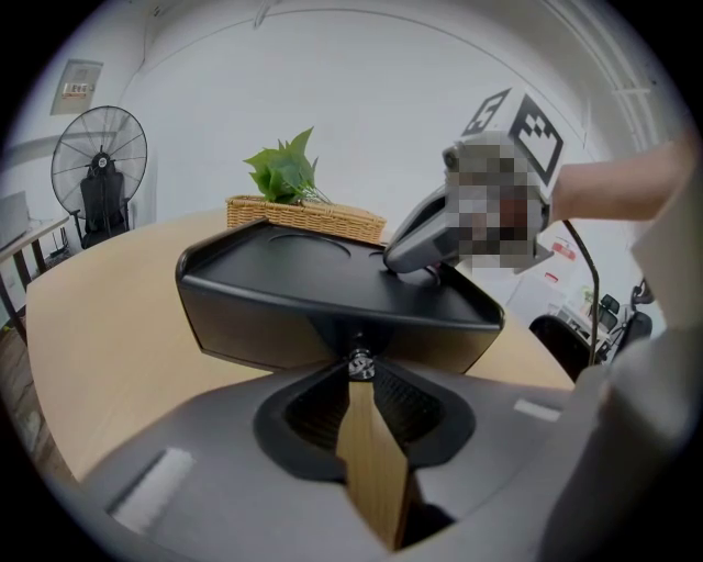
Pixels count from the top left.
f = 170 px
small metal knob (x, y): (359, 366)
